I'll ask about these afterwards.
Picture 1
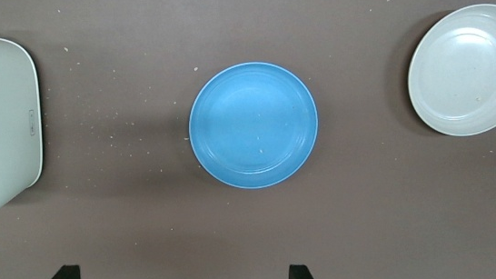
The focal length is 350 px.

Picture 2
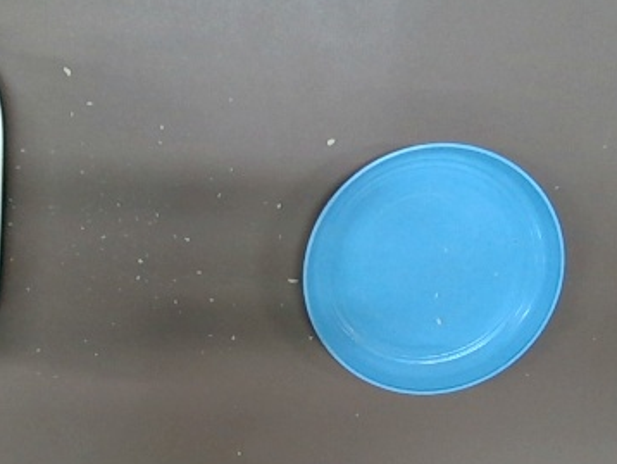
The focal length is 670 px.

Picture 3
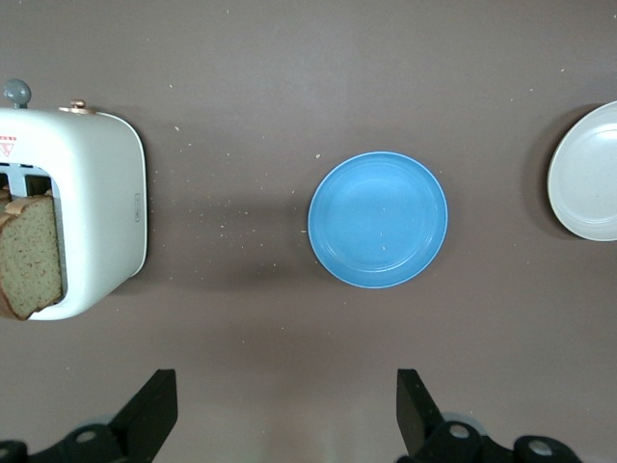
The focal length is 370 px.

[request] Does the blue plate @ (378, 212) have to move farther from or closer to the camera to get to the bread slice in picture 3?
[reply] Closer.
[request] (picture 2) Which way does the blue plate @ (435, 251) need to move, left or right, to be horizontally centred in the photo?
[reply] Left.
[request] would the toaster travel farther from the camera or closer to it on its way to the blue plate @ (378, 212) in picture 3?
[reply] Farther.
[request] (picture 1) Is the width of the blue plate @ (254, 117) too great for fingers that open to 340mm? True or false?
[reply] False.
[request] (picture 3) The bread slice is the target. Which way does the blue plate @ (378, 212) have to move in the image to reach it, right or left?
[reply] Left.
